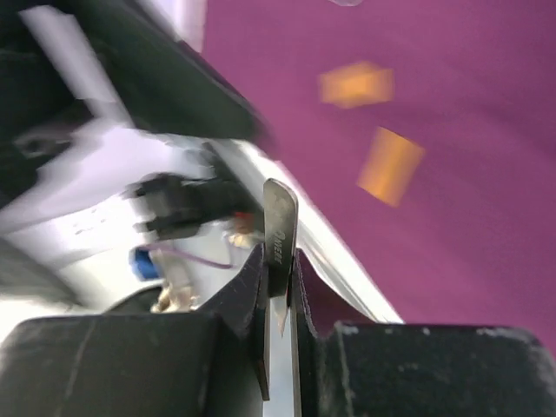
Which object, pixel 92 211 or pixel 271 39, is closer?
pixel 271 39

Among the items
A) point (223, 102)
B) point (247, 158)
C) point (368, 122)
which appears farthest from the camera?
point (247, 158)

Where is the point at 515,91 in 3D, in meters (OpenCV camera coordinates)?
(0.128, -0.068, 0.188)

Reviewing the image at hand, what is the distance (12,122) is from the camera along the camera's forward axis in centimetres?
13.3

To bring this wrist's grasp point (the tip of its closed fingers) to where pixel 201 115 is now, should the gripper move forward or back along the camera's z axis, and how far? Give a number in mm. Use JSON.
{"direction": "back", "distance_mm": 34}

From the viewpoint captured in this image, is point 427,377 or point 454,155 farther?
point 454,155

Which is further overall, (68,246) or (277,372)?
(277,372)

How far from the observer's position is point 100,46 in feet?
0.384

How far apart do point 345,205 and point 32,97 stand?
254 mm

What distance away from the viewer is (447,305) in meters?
0.262

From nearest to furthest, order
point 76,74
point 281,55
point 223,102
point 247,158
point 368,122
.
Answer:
point 223,102, point 76,74, point 368,122, point 281,55, point 247,158

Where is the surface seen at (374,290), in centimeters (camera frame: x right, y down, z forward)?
(8.7, 7.4, 33.1)

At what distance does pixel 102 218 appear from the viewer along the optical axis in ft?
1.352

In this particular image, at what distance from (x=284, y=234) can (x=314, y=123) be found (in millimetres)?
235

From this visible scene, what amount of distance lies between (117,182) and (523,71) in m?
0.739

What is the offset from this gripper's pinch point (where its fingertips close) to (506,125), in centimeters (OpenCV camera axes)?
(13.0, -6.9, 4.6)

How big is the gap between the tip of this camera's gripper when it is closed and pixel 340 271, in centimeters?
23.1

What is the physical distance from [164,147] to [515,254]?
0.706 meters

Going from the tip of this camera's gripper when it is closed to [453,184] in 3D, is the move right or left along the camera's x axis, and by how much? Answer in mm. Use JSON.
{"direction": "right", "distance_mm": 117}

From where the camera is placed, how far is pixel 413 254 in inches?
10.96

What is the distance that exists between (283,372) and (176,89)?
0.533m

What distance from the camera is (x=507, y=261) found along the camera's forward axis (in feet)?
0.710

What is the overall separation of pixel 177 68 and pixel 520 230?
21.0 centimetres

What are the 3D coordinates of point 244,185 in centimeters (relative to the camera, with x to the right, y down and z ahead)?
(-5.9, -4.1, 49.9)

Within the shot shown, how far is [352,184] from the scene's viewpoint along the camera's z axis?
0.314m

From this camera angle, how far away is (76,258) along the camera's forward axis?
1.328 ft

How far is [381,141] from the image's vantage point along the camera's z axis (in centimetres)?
27.3
